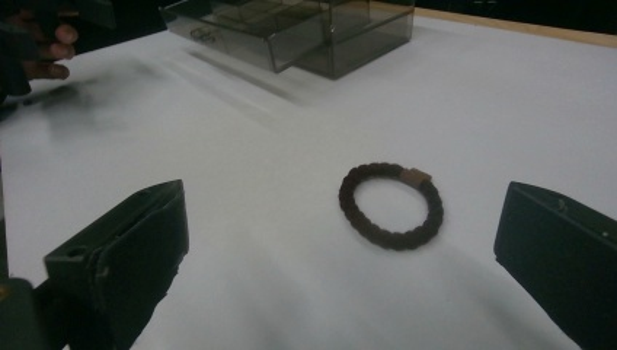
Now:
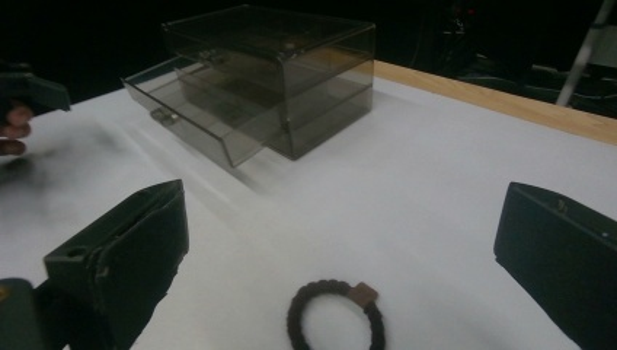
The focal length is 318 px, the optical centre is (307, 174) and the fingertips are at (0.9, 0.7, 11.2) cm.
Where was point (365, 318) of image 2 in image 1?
[420, 197]
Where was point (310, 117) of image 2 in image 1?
[353, 33]
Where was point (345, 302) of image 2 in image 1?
[398, 185]
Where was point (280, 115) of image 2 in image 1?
[323, 27]
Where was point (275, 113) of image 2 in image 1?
[318, 24]
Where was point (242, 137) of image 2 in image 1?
[286, 41]
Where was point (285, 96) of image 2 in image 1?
[330, 4]
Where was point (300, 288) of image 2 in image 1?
[351, 169]
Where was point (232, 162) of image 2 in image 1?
[275, 65]
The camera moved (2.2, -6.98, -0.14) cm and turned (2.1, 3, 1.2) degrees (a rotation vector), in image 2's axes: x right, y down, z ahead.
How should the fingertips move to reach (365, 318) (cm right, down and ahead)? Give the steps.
In image 1: (420, 197)
Lens distortion: small
With the camera's turn undone = (420, 197) rotated by (-2.1, -3, -1.2) degrees = (402, 206)
Shift in y = 206 - 318 = -112 px
Pixels from centre = 206 - 174 = 32 px
Depth = (focal length * move down - pixels from centre * move ahead) / shift = (318 * (-6.98) - 32 * (-0.14)) / (-112) = (-2219.64 - (-4.48)) / (-112) = -2215.16 / (-112) = 19.8 cm
Right of the camera = (x - centre x) * depth / focal length = (365 - 307) * 19.8 / 318 = 3.6 cm
Down from the camera = (y - centre y) * depth / focal length = (318 - 174) * 19.8 / 318 = 9.0 cm
Offset = (right, down, depth) - fingertips = (3.6, 9.0, 19.8) - (0.9, 0.7, 11.2) = (2.7, 8.3, 8.6) cm
If I closed now, would that point be between the fingertips? no
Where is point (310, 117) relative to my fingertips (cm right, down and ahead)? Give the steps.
In image 1: (353, 33)
Lens distortion: small
With the camera's turn undone = (353, 33) rotated by (-2.1, -3, -1.2) degrees = (333, 47)
Shift in y = 47 - 117 = -70 px
Pixels from centre = 47 - 174 = -127 px
Depth = (focal length * move down - pixels from centre * move ahead) / shift = (318 * (-6.98) - (-127) * (-0.14)) / (-70) = (-2219.64 - 17.78) / (-70) = -2237.42 / (-70) = 32.0 cm
Right of the camera = (x - centre x) * depth / focal length = (310 - 307) * 32.0 / 318 = 0.3 cm
Down from the camera = (y - centre y) * depth / focal length = (117 - 174) * 32.0 / 318 = -5.7 cm
Offset = (right, down, depth) - fingertips = (0.3, -5.7, 32.0) - (0.9, 0.7, 11.2) = (-0.6, -6.4, 20.8) cm
If I closed now, would that point be between the fingertips? no
